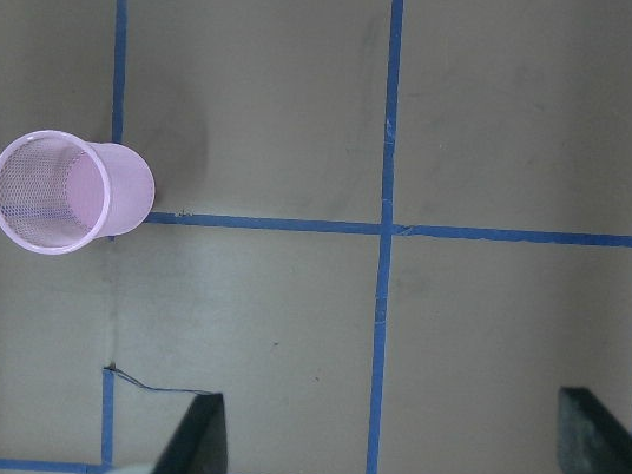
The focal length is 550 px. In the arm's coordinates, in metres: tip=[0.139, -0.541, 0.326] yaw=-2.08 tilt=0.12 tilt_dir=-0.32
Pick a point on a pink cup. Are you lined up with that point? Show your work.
Pink cup: at (64, 191)
Spot straight below the gripper: (372, 273)
Error right in the picture ≈ -0.274 m
Error up in the picture ≈ 0.081 m
Picture right, in the arm's axes = (cos(yaw), sin(yaw)) = (cos(-2.08), sin(-2.08)) = (-0.487, -0.873)
Picture up, in the arm's axes = (-sin(yaw), cos(yaw)) = (0.873, -0.487)
Move = error right × picture right + error up × picture up = -0.274 × (-0.487, -0.873) + 0.081 × (0.873, -0.487) = (0.204, 0.200) m
Target = tip + move = (0.139, -0.541) + (0.204, 0.200) = (0.343, -0.341) m
Distance to move = √(0.204² + 0.200²) = 0.286 m
Lined up (within 0.02 m)? 0.286 ≥ 0.02, so no
